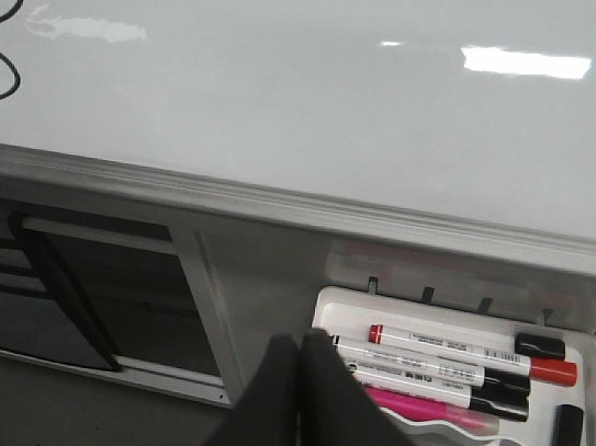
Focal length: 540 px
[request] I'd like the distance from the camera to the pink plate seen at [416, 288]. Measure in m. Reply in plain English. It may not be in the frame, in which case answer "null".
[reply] null
